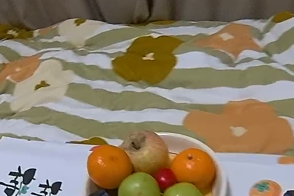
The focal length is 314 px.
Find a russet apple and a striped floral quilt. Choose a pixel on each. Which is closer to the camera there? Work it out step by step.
Russet apple: pixel (146, 149), depth ≈ 42.7 cm
Striped floral quilt: pixel (171, 81), depth ≈ 97.8 cm
Compare the depths: 42.7 < 97.8
Closer to the camera: russet apple
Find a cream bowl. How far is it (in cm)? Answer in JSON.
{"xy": [220, 194], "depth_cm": 40.0}
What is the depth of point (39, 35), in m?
1.465
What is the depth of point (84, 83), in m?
1.014
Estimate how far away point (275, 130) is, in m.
0.776
